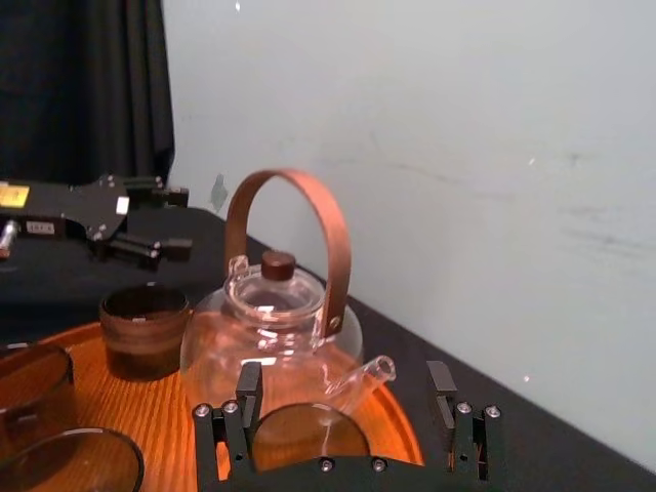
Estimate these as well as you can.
Q1. Estimate the camera's range to the dark curtain seen at <83, 92>. I need it in centimeters.
A1. 89.7

Q2. how much farther is the spot at pixel <278, 165> compared to the spot at pixel <104, 353>
I need it in centimeters.
A2. 29.4

Q3. need distance the spot at pixel <104, 353> to the spot at pixel <278, 165>
I need it in centimeters.
A3. 39.7

Q4. what depth is the spot at pixel <73, 326> at
I need it in centimeters.
A4. 41.3

